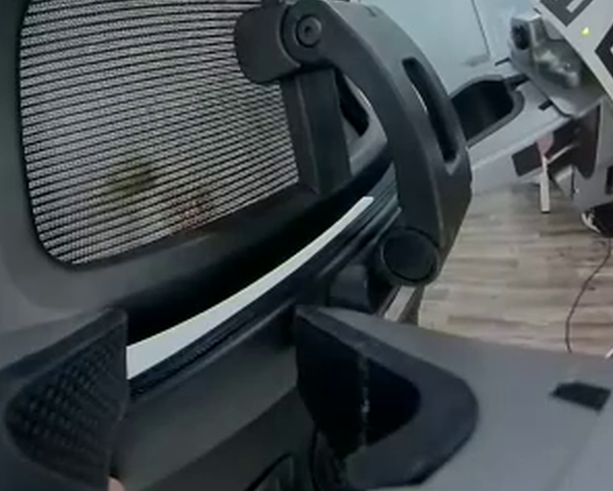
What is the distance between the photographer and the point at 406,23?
7.279 ft

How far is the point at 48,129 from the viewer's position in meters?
0.070

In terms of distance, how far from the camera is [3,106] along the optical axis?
0.058m

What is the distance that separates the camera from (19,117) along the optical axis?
2.48 inches

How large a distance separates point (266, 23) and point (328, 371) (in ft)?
0.367

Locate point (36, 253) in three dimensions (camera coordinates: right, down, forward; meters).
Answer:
(-0.079, 0.008, 0.073)

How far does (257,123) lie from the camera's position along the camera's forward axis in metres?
0.108

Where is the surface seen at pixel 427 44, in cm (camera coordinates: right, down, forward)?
(109.6, -154.0, 226.2)

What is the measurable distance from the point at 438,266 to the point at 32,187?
5.53 inches

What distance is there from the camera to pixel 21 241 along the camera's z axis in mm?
71

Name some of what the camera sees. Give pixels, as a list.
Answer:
- mesh backrest (143,92)

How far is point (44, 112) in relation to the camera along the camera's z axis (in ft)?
0.222

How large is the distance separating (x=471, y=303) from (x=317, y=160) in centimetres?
179.4

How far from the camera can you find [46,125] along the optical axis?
6.9 cm

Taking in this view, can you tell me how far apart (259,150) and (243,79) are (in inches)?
1.06
